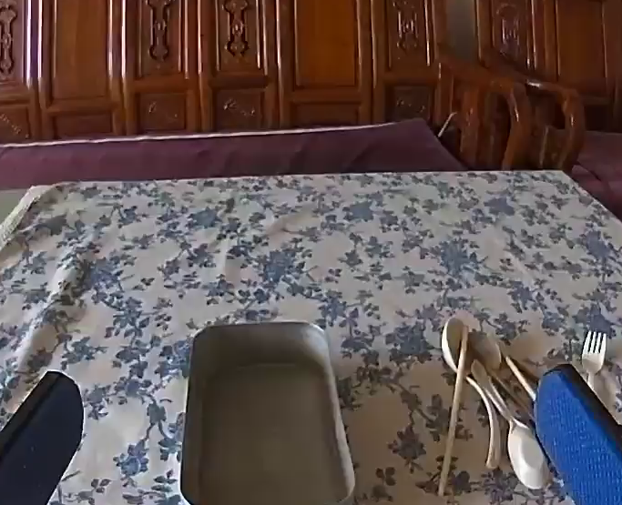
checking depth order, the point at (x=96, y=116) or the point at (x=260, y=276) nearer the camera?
the point at (x=260, y=276)
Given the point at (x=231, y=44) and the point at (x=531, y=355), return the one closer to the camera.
the point at (x=531, y=355)
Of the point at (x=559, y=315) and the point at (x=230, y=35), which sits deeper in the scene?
the point at (x=230, y=35)
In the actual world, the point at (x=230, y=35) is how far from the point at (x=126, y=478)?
1317 mm
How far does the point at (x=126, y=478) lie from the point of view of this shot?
417 mm
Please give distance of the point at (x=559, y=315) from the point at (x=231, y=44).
1199 mm
